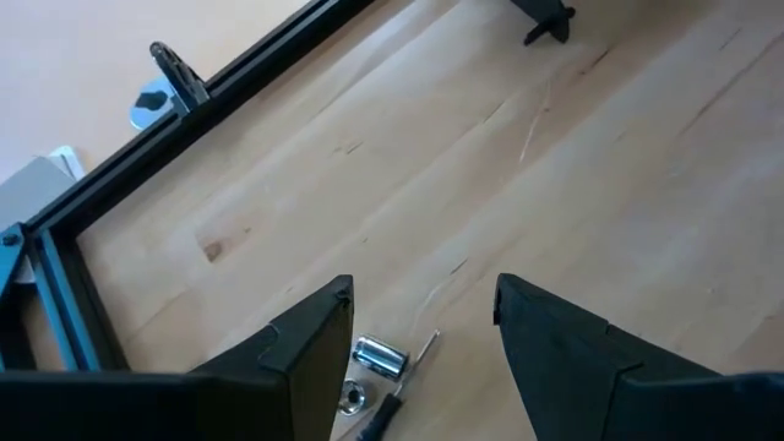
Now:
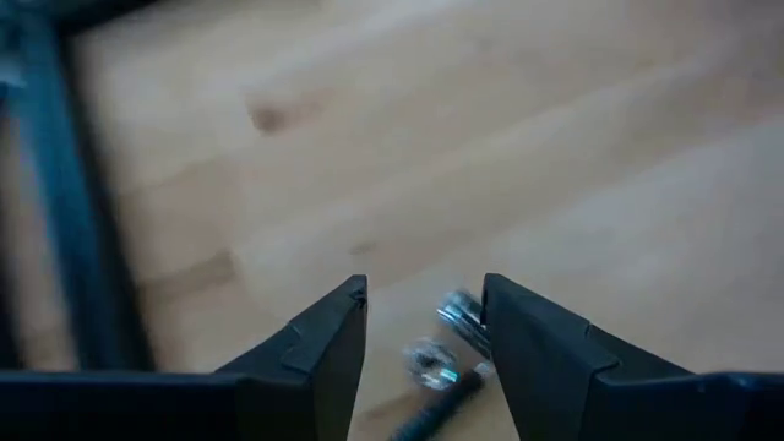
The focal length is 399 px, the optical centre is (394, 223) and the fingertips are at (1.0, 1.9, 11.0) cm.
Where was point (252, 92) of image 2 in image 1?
[203, 231]
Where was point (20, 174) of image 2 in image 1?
[45, 346]
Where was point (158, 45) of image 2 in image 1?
[134, 219]
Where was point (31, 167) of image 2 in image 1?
[54, 338]
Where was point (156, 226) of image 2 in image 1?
[153, 351]
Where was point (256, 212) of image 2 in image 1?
[219, 321]
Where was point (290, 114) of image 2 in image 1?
[231, 240]
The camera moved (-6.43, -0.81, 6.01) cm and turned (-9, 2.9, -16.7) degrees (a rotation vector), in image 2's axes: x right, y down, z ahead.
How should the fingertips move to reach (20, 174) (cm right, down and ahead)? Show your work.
Same point in image 1: (45, 346)
Lens distortion: small, but the shift is too small to rely on once the turn is undone
Depth ≈ 18.3 cm
Right of the camera ≈ -17.4 cm
Down from the camera ≈ -2.3 cm
Offset = (right, down, depth) - fingertips = (-17.4, -2.3, 18.3) - (1.0, 1.9, 11.0) = (-18.4, -4.2, 7.3) cm
Between the fingers? no
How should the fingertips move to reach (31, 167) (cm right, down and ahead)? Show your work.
Same point in image 1: (54, 338)
Lens distortion: small, but the shift is too small to rely on once the turn is undone
Depth ≈ 18.2 cm
Right of the camera ≈ -16.8 cm
Down from the camera ≈ -2.6 cm
Offset = (right, down, depth) - fingertips = (-16.8, -2.6, 18.2) - (1.0, 1.9, 11.0) = (-17.8, -4.5, 7.2) cm
Between the fingers? no
